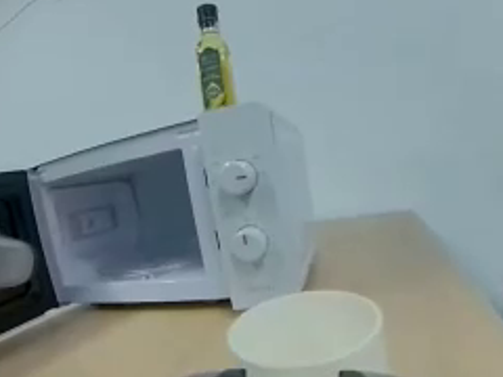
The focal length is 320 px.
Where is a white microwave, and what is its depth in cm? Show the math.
Location: (195, 210)
Opposite edges: (159, 131), (193, 300)
Apparent span = √((193 − 159)² + (300 − 131)²) = 172 px
True span ≈ 22.8 cm
Depth = focal length × true span ÷ apparent span = 320 × 22.8 ÷ 172 = 42.4 cm
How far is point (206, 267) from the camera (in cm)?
40.1
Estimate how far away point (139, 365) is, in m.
0.290
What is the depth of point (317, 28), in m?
0.950
